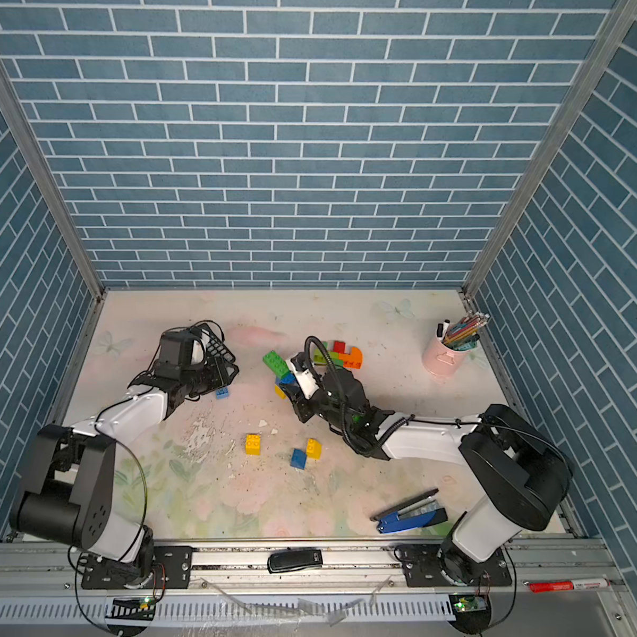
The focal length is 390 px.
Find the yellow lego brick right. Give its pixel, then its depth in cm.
(314, 450), 89.1 cm
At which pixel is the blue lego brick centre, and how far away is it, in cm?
(299, 458), 87.3 cm
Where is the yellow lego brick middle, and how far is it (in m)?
(252, 446), 0.876 m
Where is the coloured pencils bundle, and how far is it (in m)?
(462, 336), 0.968 m
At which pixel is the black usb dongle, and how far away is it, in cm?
(301, 558), 73.3 cm
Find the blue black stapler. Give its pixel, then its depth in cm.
(410, 515), 79.6 cm
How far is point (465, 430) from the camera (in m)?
0.525
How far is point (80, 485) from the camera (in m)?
0.443
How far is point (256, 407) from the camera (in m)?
0.976
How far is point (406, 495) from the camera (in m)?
0.840
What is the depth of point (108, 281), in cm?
124.8
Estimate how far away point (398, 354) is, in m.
1.086
